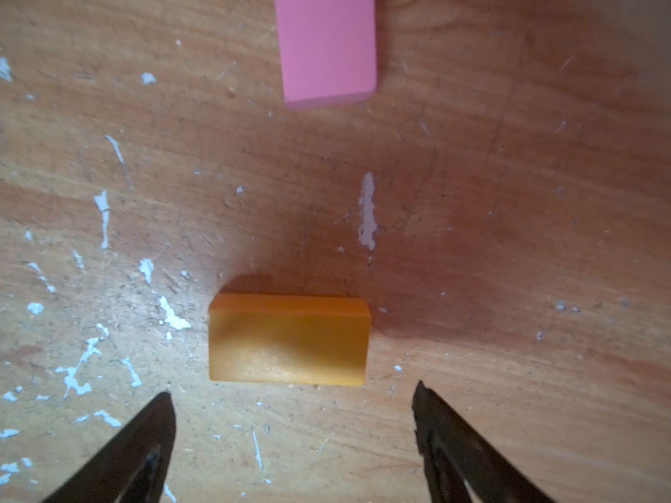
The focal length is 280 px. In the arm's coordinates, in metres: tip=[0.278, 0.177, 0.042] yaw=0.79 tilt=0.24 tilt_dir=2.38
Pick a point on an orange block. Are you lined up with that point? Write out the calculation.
Orange block: at (289, 339)
Going straight down, the gripper lands at: (297, 378)
Gap right in the picture ≈ -0.003 m
Gap up in the picture ≈ 0.015 m
Picture right, in the arm's axes = (cos(yaw), sin(yaw)) = (cos(0.79), sin(0.79)) = (0.704, 0.710)
Picture up, in the arm's axes = (-sin(yaw), cos(yaw)) = (-0.710, 0.704)
Move = gap right · picture right + gap up · picture up = -0.003 · (0.704, 0.710) + 0.015 · (-0.710, 0.704) = (-0.013, 0.008) m
Target = tip + move = (0.278, 0.177) + (-0.013, 0.008) = (0.265, 0.185) m
Length of the move = √((-0.013)² + 0.008²) = 0.015 m
Lined up (within 0.02 m)? 0.015 < 0.02, so yes
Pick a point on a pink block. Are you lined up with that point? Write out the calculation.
Pink block: at (327, 47)
Going straight down, the gripper lands at: (297, 378)
Gap right in the picture ≈ 0.008 m
Gap up in the picture ≈ 0.107 m
Picture right, in the arm's axes = (cos(yaw), sin(yaw)) = (cos(0.79), sin(0.79)) = (0.704, 0.710)
Picture up, in the arm's axes = (-sin(yaw), cos(yaw)) = (-0.710, 0.704)
Move = gap right · picture right + gap up · picture up = 0.008 · (0.704, 0.710) + 0.107 · (-0.710, 0.704) = (-0.070, 0.081) m
Target = tip + move = (0.278, 0.177) + (-0.070, 0.081) = (0.208, 0.258) m
Length of the move = √((-0.070)² + 0.081²) = 0.107 m
Lined up (within 0.02 m)? 0.107 ≥ 0.02, so no
